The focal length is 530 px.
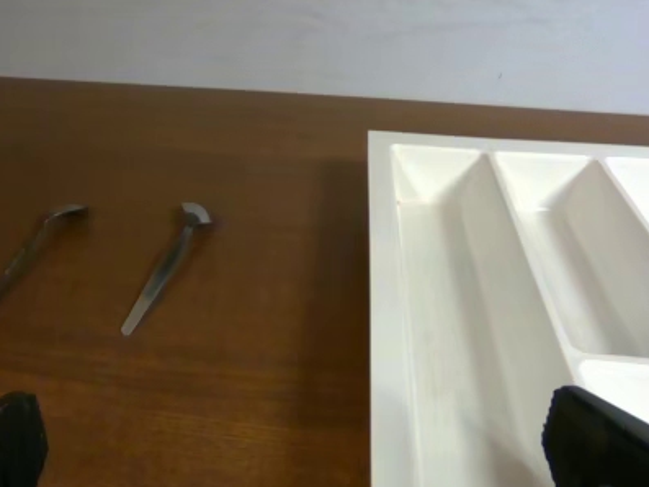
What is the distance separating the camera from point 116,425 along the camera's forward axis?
26.6cm

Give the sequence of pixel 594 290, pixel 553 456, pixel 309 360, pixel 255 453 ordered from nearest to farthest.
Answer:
pixel 553 456
pixel 255 453
pixel 309 360
pixel 594 290

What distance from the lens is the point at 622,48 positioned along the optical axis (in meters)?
0.554

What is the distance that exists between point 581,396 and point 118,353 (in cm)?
27.0

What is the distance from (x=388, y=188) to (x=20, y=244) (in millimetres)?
267

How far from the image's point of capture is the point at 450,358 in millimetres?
316

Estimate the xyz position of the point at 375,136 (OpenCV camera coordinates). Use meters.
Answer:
(0.039, -0.084, 0.417)

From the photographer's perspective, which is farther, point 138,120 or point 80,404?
point 138,120

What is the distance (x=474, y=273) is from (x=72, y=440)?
0.268 metres

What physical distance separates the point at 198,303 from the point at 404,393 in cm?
16.1

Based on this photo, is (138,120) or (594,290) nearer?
(594,290)

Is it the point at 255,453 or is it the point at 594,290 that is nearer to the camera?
the point at 255,453

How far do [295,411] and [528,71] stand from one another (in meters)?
0.467

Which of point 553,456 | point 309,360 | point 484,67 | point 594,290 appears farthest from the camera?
point 484,67

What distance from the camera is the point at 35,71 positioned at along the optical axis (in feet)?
2.008

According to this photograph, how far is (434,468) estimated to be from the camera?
0.261 metres

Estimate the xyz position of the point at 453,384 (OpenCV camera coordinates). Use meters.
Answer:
(0.072, 0.079, 0.302)

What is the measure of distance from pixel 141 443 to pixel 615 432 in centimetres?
23.5

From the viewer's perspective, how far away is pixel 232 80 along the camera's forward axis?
60.3cm

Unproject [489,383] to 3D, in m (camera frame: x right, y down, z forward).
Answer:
(0.092, 0.078, 0.302)

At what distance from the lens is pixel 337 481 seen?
0.251m

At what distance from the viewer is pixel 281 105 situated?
1.897 feet

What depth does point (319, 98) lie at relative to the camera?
1.959 feet
